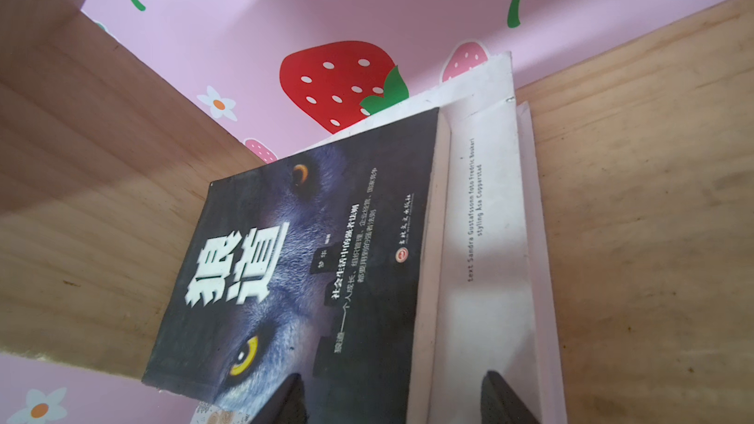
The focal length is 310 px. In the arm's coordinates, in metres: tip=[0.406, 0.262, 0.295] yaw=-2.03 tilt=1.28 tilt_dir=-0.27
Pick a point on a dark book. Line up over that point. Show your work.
Dark book: at (306, 287)
Spot straight below the gripper: (423, 408)
Offset right in the image ≈ -0.056 m
Offset up in the image ≈ 0.057 m
Image right, in the arm's axes = (cos(yaw), sin(yaw)) = (cos(-2.03), sin(-2.03)) = (-0.443, -0.896)
Image up, in the arm's axes = (-sin(yaw), cos(yaw)) = (0.896, -0.443)
Move = offset right × image right + offset up × image up = -0.056 × (-0.443, -0.896) + 0.057 × (0.896, -0.443) = (0.076, 0.025) m
Target = tip + move = (0.406, 0.262) + (0.076, 0.025) = (0.482, 0.287) m
Distance to move = √(0.076² + 0.025²) = 0.080 m
Already lined up (within 0.02 m)? 0.080 ≥ 0.02, so no
